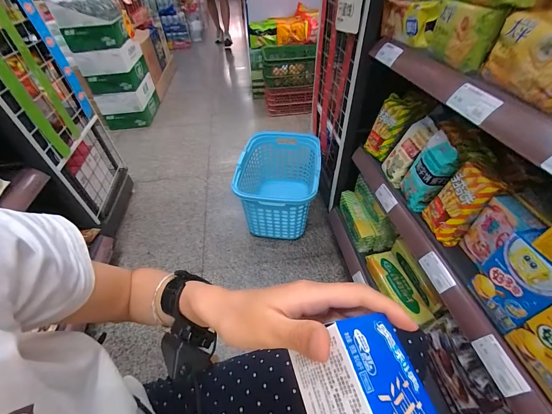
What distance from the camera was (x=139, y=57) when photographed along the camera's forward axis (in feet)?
6.12

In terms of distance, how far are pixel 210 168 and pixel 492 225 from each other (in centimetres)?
127.0

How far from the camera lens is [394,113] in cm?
68.1

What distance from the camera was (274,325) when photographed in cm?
16.6

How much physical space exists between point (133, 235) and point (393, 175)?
3.333 ft

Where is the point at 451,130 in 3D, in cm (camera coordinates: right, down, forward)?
(38.9, -16.9, 58.1)

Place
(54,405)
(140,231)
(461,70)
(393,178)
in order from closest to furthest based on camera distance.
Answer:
(54,405)
(461,70)
(393,178)
(140,231)

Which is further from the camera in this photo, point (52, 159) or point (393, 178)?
point (52, 159)

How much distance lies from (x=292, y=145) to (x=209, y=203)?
476 mm

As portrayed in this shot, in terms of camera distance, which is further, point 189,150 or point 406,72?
point 189,150

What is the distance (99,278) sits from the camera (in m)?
0.30

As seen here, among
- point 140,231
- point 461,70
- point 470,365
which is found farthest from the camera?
point 140,231

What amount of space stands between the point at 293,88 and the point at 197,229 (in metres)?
1.19

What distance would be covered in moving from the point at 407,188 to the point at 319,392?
55.5 cm

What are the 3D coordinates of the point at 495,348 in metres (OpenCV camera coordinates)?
(0.347, 0.223, 0.414)

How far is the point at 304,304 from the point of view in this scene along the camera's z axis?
0.17 m

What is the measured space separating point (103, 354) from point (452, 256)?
63.5 cm

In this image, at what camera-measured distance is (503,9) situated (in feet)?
1.14

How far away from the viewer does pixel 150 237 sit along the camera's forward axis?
108.8 centimetres

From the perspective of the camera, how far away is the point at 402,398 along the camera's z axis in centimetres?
14.2

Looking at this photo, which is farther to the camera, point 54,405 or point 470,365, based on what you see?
point 470,365

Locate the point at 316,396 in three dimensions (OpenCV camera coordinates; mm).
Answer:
(24, 111, 153)

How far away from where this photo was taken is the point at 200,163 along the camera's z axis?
149.8cm
